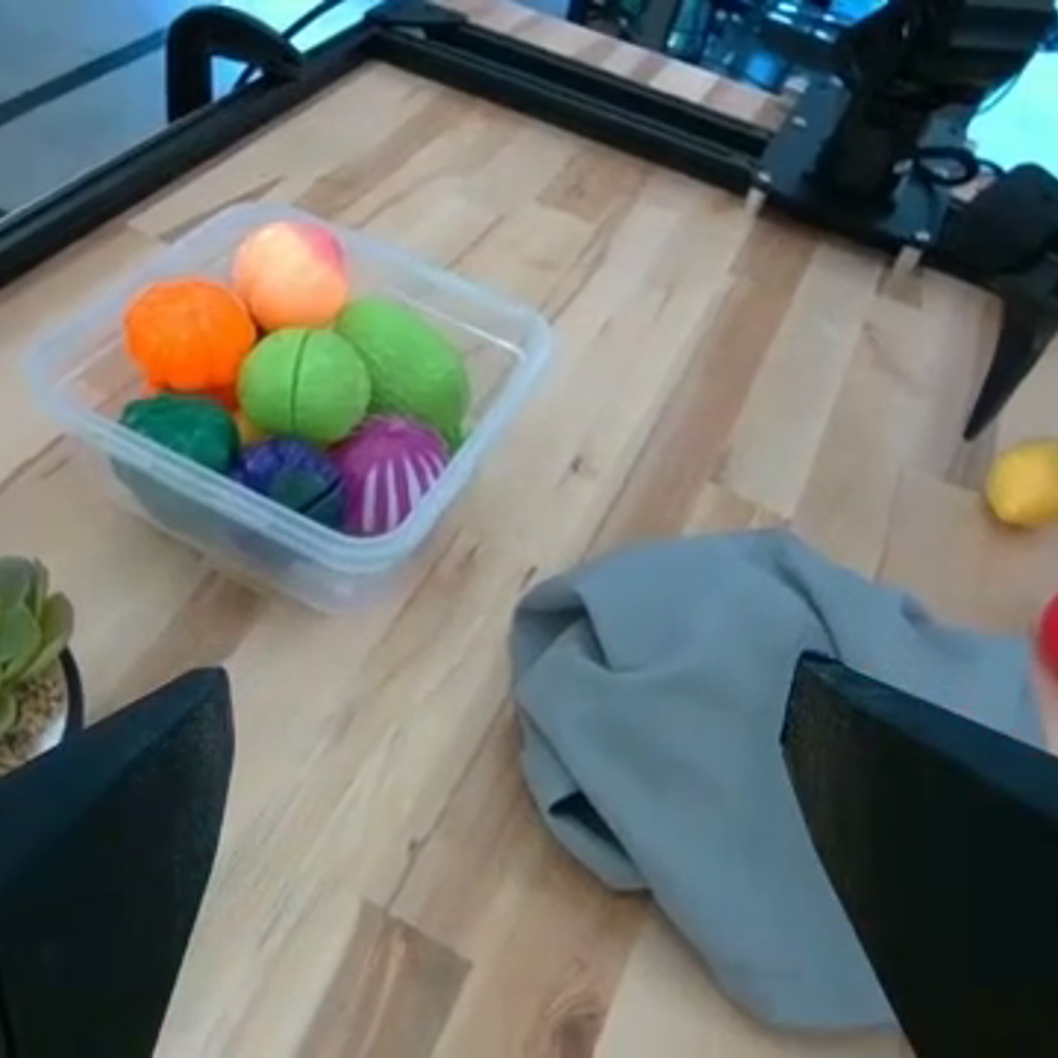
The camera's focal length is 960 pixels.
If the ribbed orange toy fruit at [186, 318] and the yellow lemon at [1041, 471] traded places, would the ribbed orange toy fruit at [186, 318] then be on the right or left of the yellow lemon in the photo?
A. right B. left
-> A. right
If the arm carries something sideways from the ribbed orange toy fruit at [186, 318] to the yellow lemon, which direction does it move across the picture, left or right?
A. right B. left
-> A. right
